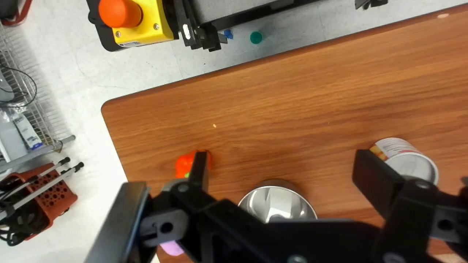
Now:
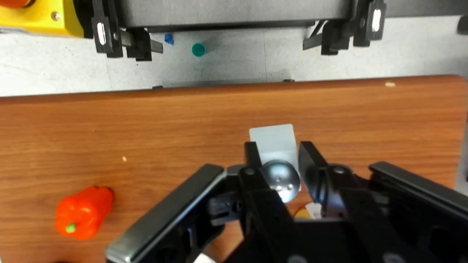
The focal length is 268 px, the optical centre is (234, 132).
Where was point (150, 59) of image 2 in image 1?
[220, 48]
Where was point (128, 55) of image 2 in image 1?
[203, 47]
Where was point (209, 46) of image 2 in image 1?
[266, 32]
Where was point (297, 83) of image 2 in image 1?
[347, 36]
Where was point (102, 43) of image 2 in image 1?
[188, 38]
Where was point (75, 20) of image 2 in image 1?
[167, 27]
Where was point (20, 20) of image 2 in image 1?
[135, 35]
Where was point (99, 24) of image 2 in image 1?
[184, 25]
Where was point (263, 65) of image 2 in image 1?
[321, 38]
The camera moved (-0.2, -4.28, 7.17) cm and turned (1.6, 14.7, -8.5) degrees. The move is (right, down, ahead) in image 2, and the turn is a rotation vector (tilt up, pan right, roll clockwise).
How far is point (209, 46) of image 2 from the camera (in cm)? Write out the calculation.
Same point in image 1: (266, 32)
Lens distortion: small
Without the rotation = (266, 32) rotated by (-1.6, -14.7, 8.5) degrees = (211, 42)
Disparity in y = 42 − 46 = -4 px, too small to triangulate
Depth ≈ 100.2 cm
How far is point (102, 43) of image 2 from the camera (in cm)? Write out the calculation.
Same point in image 1: (188, 38)
Lens distortion: small
Without the rotation = (188, 38) rotated by (-1.6, -14.7, 8.5) degrees = (129, 28)
Disparity in x = 129 − 102 = 27 px
Pixels from centre = 129 − 234 = -105 px
Depth = (focal length × move right − pixels from centre × move ahead) / disparity = (268 × (-0.2) − (-105) × 7.17) / 27 = (-53.6 − (-752.85)) / 27 = 699.25 / 27 = 25.9 cm
